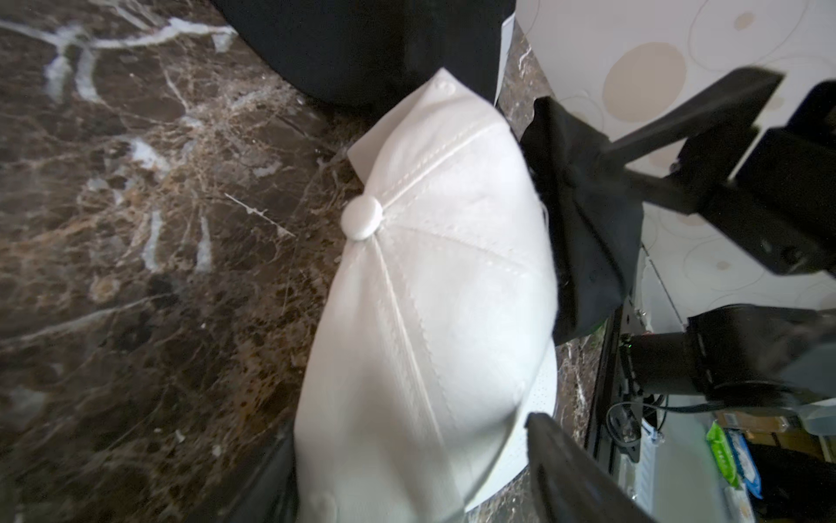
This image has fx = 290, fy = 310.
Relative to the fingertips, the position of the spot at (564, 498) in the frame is lower.
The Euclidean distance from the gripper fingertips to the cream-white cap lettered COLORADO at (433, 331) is 3.5 centimeters.
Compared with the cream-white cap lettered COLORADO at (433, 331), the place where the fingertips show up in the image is lower.
